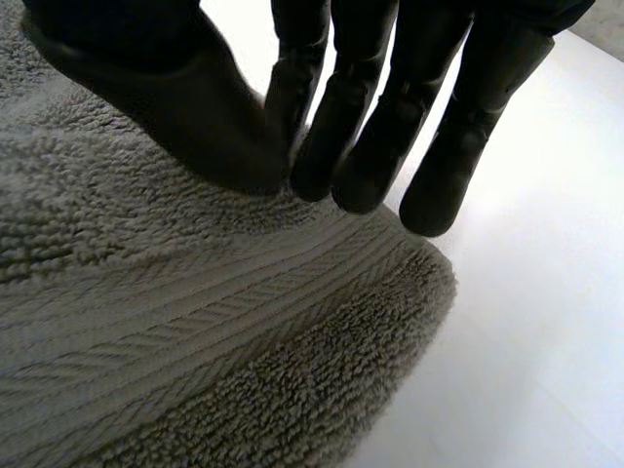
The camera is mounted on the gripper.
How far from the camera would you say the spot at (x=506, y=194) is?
233 mm.

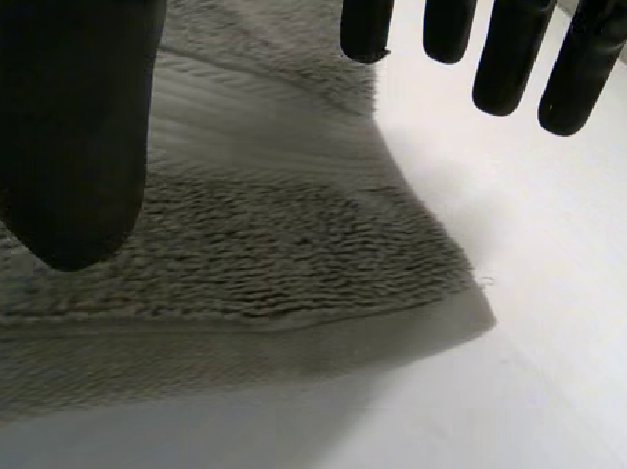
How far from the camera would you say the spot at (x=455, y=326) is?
179 mm.

